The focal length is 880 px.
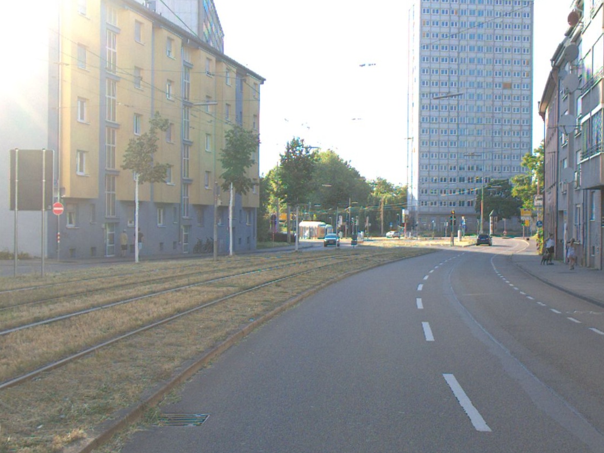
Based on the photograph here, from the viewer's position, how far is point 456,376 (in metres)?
9.43

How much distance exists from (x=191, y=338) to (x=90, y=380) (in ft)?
9.90

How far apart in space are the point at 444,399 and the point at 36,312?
26.3ft

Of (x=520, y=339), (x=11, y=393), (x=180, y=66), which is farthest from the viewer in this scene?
(x=180, y=66)

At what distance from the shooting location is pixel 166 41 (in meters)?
60.7

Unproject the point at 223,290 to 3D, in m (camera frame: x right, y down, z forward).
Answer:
(-1.68, 1.31, 18.89)

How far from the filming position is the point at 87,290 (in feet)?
63.2

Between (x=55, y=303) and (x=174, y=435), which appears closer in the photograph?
(x=174, y=435)

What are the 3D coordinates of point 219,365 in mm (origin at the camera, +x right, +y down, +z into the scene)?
(-911, 1480, 9878)

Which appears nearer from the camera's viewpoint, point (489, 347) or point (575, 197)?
point (489, 347)

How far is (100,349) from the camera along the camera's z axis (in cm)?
996

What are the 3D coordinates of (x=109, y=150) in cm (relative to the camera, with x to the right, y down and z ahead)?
(-1172, -439, 5439)

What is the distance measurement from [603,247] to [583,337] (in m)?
26.0

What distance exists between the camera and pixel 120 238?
5537cm

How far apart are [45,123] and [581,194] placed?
28.2m

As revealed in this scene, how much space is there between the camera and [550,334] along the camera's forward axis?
13.6 metres

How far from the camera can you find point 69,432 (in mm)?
6235

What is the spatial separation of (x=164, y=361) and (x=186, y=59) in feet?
194

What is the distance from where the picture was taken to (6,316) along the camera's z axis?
13.2 meters

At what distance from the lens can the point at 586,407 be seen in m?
7.68

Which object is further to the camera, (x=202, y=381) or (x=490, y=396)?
(x=202, y=381)

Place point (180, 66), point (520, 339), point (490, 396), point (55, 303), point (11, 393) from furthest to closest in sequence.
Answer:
point (180, 66) → point (55, 303) → point (520, 339) → point (490, 396) → point (11, 393)

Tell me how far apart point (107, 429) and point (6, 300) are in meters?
10.1
